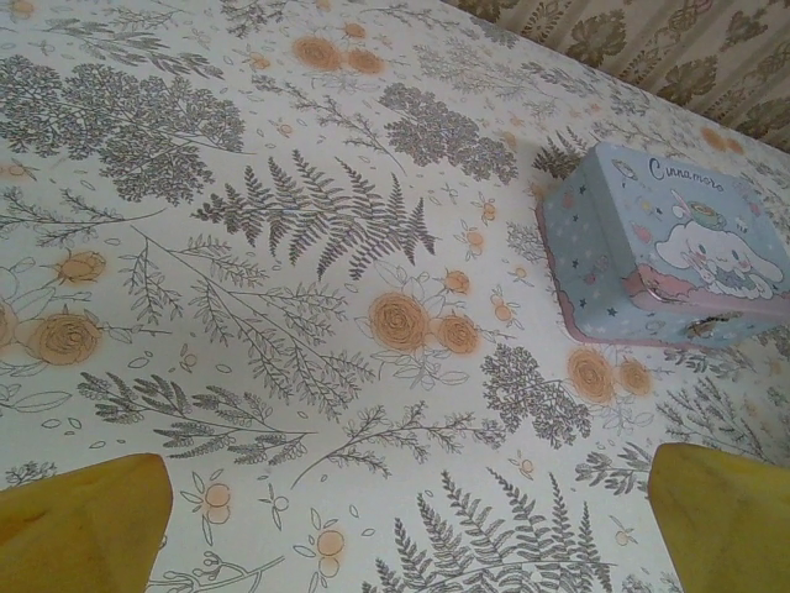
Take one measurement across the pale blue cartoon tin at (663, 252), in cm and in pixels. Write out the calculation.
True size ~ 14.2 cm
Endpoints: (663, 158), (663, 345)
Size in pixels = 345 - 158 = 187 px
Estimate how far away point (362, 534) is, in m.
0.238
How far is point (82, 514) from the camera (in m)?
0.071
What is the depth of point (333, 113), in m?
0.365
